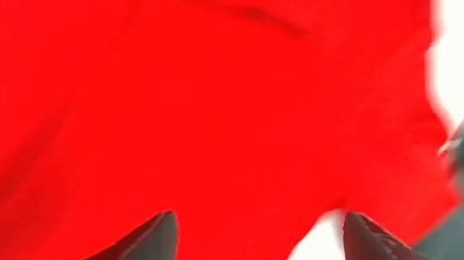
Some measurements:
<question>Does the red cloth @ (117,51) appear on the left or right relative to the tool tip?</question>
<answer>Confirmed: left.</answer>
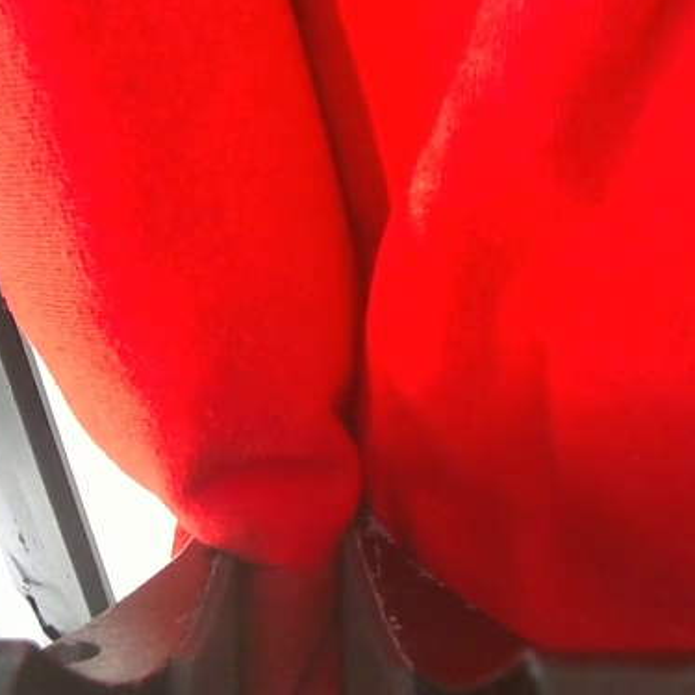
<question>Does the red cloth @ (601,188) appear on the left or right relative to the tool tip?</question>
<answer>Confirmed: right.</answer>
